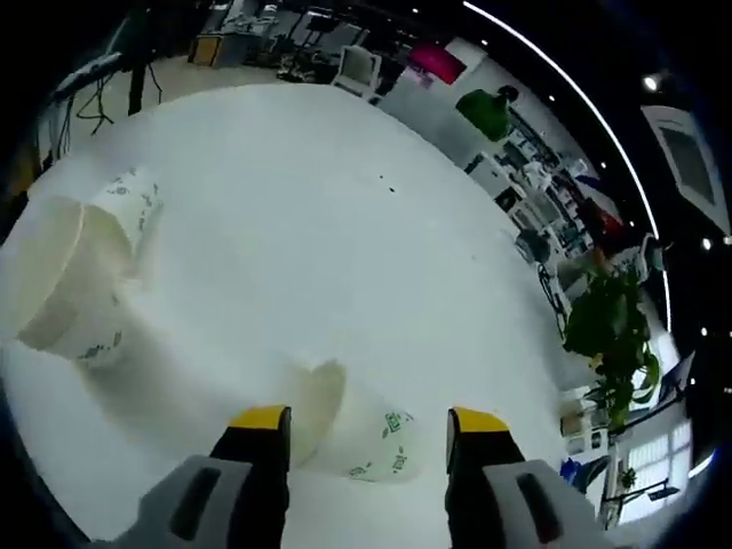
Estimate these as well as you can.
> How far into the scene is point x=515, y=412, counting from the camera?
11.0 in.
> Assess if the counter @ x=286, y=229 is at a larger distance from the camera than point x=458, y=253.
No.
> Which of point x=507, y=299 or point x=257, y=283 is the shorter distance from the camera?
Point x=257, y=283.
> How far into the scene is point x=335, y=118, counting from the camera?
18.5 in.
> What depth does the camera see point x=165, y=340 at?
5.0 in.
